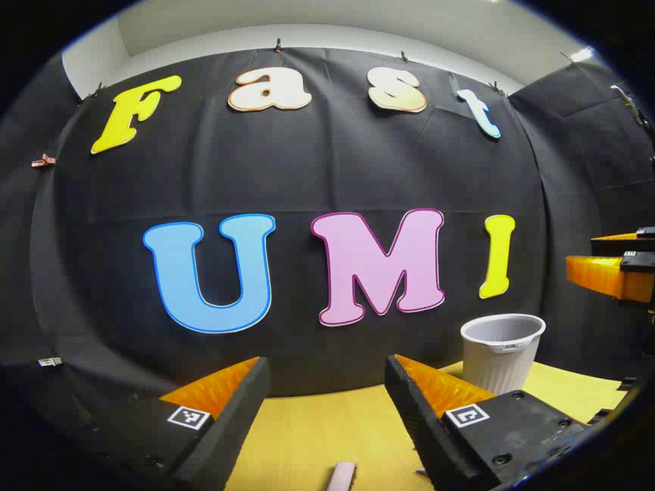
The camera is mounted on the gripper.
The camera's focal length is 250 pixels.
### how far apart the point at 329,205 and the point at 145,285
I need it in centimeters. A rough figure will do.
47cm.

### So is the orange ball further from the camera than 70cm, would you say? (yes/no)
No orange ball visible.

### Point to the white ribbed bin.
501,351

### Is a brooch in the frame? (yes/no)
No.

